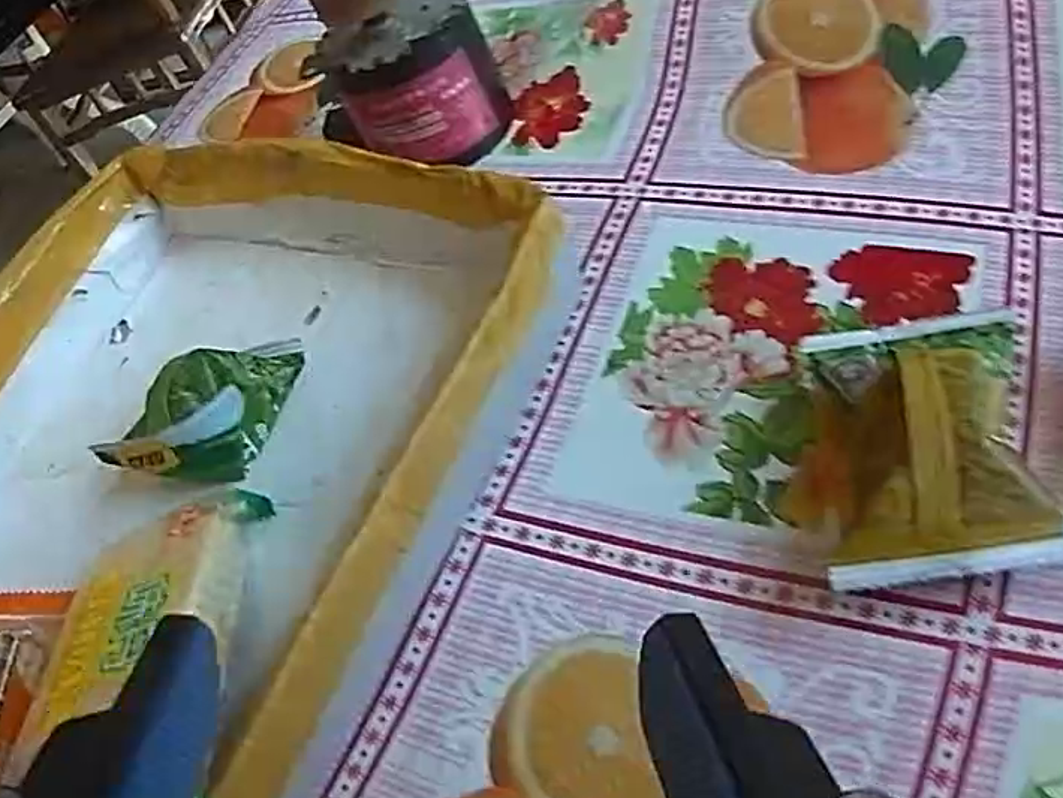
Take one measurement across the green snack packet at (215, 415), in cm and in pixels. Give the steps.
Real size ≈ 3.8 cm
Edges: (161, 368), (257, 451)
Size in the image = √((257 - 161)² + (451 - 368)²) = 127 px
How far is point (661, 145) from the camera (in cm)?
28.8
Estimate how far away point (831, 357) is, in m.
0.198
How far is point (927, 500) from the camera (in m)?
0.160
